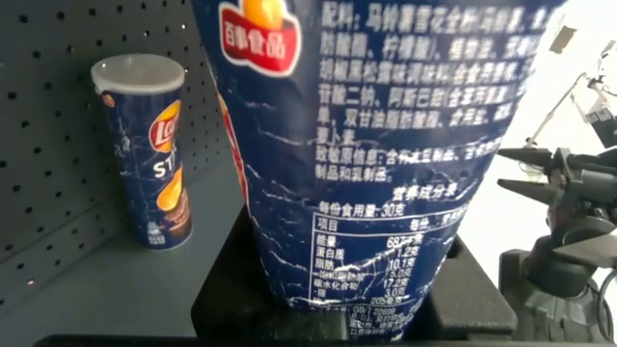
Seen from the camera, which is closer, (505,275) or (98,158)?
(98,158)

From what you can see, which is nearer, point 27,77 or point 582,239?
point 27,77

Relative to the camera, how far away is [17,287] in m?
0.270

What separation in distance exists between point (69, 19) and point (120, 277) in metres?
0.237

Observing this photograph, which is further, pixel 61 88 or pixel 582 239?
pixel 582 239

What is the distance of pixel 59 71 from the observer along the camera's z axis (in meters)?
0.235

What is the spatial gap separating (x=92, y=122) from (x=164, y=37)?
0.348ft

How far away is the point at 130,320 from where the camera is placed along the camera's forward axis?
299mm

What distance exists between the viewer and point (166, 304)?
0.318 metres

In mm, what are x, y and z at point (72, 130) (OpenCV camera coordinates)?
(-197, -40, 262)

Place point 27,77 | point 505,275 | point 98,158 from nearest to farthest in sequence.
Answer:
point 27,77, point 98,158, point 505,275

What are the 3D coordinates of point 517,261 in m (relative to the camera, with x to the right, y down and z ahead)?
(0.348, 0.139, 0.521)

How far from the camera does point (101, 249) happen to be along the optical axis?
0.332 m

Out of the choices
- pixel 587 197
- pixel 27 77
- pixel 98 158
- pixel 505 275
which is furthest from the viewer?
pixel 505 275

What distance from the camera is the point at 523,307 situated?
460mm

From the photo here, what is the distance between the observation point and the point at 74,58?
0.241m

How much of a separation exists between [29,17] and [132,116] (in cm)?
8.5

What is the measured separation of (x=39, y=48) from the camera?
0.219 meters

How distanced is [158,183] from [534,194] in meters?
0.438

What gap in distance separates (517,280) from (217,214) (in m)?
0.472

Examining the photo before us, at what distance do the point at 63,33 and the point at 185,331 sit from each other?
10.76 inches

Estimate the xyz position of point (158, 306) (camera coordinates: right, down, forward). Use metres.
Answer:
(-0.149, 0.129, 0.314)

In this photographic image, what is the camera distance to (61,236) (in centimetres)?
28.8
